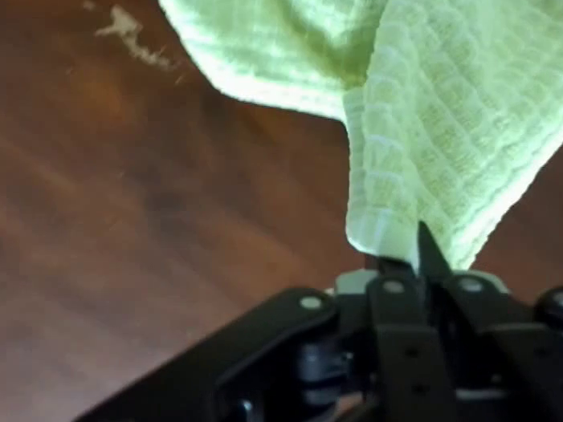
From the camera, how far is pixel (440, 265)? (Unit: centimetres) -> 14.1cm
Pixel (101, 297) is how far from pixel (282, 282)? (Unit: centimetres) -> 10.5cm
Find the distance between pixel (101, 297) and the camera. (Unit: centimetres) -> 33.1cm
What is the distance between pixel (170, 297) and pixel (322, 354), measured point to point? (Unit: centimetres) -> 23.5cm
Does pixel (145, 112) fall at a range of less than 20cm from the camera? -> no
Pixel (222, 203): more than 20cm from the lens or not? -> yes
